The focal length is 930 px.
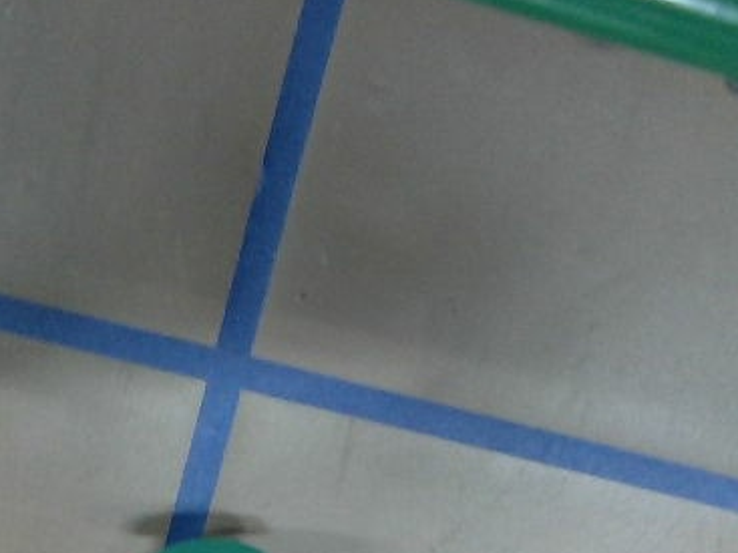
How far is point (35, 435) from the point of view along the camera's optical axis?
252 mm

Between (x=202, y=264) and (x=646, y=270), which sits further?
(x=646, y=270)

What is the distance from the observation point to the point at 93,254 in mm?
246

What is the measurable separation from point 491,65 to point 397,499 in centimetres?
12.5

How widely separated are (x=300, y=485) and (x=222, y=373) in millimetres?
41

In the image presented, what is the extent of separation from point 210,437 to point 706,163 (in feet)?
0.521

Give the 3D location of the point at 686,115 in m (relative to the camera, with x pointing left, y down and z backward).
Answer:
(-0.087, -0.044, -0.266)

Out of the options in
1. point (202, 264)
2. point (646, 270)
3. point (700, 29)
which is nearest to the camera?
point (700, 29)

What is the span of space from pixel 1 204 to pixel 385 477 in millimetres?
131

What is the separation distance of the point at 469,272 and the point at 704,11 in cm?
9.7

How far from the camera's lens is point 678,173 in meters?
0.269

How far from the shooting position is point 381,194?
0.256 metres

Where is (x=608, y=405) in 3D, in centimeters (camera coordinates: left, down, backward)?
(-7.0, 3.8, -27.7)

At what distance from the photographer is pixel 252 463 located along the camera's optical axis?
0.861ft

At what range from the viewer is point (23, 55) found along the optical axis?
23.6cm

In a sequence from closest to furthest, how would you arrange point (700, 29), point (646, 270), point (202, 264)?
point (700, 29), point (202, 264), point (646, 270)

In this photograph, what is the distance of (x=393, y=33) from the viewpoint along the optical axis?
0.815 feet

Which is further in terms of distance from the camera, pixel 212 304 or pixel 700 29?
pixel 212 304

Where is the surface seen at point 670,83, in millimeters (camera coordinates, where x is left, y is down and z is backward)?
(-81, -52, -263)

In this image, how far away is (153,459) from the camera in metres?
0.258

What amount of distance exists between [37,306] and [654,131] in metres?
0.175

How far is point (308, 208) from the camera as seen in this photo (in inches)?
9.98
